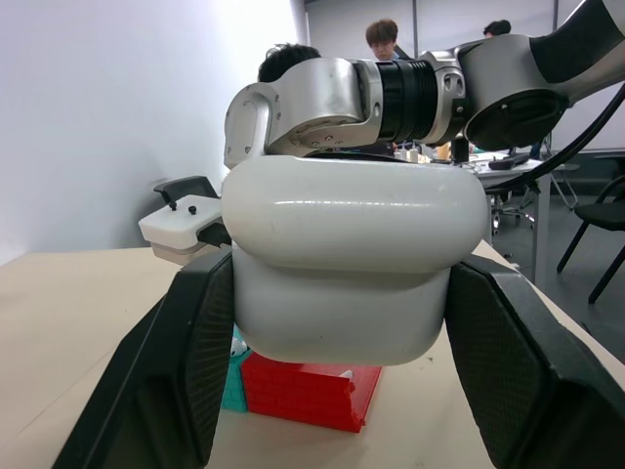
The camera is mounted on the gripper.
closer to camera: the point at [241, 308] or the point at [533, 109]? Answer: the point at [241, 308]
What's the camera's distance to the point at [360, 214]? A rough figure will do. Spell it out. Answer: three inches
Give me the range from the camera to the point at [491, 73]. A rough figure will do. Spell it out. Answer: ten inches
Looking at this photo, what's the depth of the point at [329, 440]? A rough figure will do. Spell it out. Answer: nine inches
What's the depth to the point at [354, 132]? A rough figure will do. Spell it out. Answer: ten inches
How far off is the point at [578, 79] from whoever took this picture? A rough figure will do. Spell it out. Answer: nine inches
